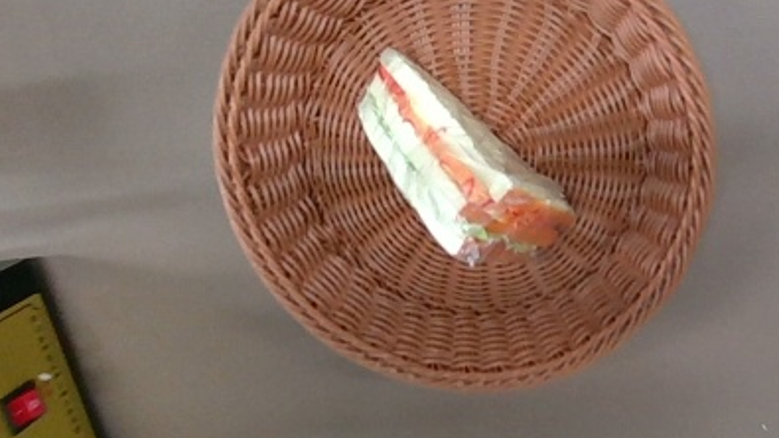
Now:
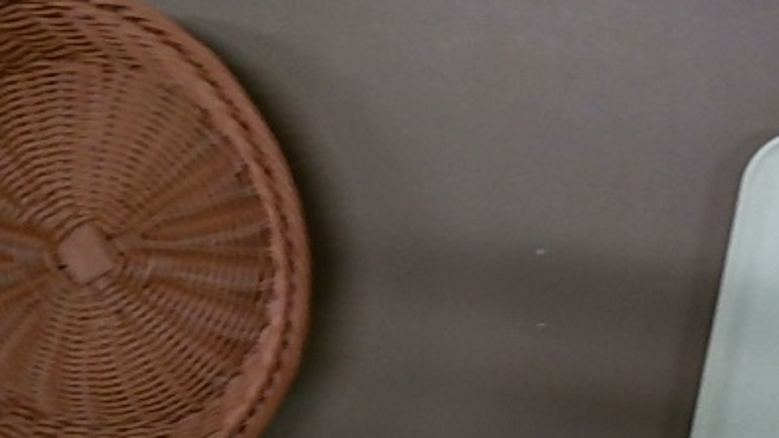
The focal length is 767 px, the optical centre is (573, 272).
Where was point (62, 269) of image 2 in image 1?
hidden
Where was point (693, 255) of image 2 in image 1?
out of view
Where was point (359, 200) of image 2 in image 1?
[704, 44]
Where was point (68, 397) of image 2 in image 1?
[477, 289]
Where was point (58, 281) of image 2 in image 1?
hidden
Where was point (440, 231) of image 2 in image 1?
out of view
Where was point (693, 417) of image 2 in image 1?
out of view
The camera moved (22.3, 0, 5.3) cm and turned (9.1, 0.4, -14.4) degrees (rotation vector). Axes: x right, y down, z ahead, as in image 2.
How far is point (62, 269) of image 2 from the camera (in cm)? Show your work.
Match in image 1: hidden, so can't triangulate
Depth by eye: about 44.1 cm
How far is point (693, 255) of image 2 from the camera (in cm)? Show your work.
Match in image 1: out of view, so can't triangulate
Depth by eye: about 43.1 cm
